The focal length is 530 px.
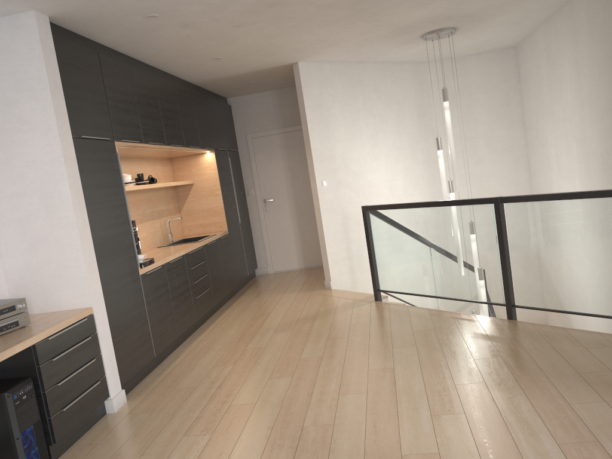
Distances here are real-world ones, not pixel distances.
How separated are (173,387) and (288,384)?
913 mm

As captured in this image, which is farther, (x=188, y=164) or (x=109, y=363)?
(x=188, y=164)

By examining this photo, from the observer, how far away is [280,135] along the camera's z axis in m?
7.85

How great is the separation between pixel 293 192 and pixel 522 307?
4.35 m

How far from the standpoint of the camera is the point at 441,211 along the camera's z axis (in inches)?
184

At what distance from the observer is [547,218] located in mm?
3914

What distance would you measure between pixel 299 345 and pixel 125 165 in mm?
2718

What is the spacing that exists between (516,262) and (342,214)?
105 inches

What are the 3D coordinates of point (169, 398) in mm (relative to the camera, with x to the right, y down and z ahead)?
(-964, 1192, 3741)

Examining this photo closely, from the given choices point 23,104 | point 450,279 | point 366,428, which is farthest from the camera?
point 450,279

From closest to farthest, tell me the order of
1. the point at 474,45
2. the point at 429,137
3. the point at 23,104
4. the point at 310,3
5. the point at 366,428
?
the point at 366,428, the point at 23,104, the point at 310,3, the point at 474,45, the point at 429,137

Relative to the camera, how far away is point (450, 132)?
18.7ft

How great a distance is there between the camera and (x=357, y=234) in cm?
665

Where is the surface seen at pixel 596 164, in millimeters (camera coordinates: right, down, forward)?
(2824, -631, 5158)

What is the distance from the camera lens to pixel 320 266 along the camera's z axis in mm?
8008

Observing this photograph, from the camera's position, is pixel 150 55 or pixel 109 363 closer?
pixel 109 363

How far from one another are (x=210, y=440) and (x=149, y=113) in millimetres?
3098

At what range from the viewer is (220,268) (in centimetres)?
634

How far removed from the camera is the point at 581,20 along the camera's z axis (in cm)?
503

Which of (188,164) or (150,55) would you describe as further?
(188,164)

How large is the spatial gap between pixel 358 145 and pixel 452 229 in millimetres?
2396

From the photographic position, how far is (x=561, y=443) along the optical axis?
2.46 meters

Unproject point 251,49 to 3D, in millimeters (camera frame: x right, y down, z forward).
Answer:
(-534, -1774, 5237)
